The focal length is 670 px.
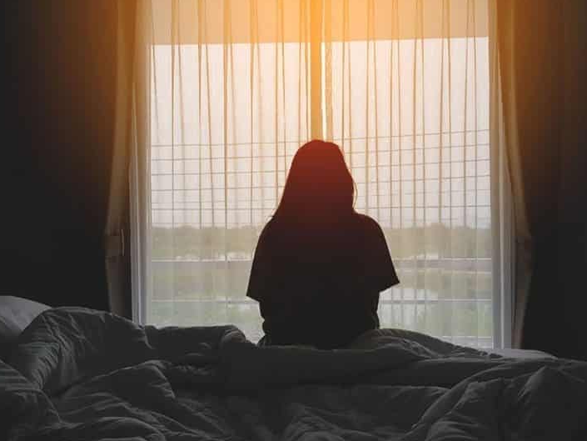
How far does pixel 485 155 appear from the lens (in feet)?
10.6

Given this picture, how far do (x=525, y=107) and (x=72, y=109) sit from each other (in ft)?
7.15

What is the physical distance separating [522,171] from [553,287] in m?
0.57

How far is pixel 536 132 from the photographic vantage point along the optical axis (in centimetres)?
315

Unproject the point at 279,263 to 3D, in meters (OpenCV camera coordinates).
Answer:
(-0.04, 0.13, 2.04)

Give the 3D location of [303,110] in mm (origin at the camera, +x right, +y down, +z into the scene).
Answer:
(49, -533, 3255)

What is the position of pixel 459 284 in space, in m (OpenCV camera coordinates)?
(0.79, 0.31, 3.21)

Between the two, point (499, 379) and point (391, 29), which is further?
point (391, 29)

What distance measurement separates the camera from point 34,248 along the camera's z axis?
329 centimetres

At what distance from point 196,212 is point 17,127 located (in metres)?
0.97

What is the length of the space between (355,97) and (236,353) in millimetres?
1962

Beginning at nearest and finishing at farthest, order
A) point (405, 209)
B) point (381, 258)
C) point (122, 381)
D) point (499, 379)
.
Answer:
1. point (499, 379)
2. point (122, 381)
3. point (381, 258)
4. point (405, 209)

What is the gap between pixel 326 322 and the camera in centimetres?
192

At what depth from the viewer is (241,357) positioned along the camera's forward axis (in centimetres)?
152

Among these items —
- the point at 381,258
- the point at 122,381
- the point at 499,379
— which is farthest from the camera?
the point at 381,258

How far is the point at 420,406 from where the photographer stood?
1.31m

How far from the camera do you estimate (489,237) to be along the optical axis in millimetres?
3224

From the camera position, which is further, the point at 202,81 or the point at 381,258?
the point at 202,81

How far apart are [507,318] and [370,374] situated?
1.97 m

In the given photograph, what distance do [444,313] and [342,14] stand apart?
1.52 metres

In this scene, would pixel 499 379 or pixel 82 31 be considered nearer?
pixel 499 379

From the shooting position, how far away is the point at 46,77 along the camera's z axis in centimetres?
330

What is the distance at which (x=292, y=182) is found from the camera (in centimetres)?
212
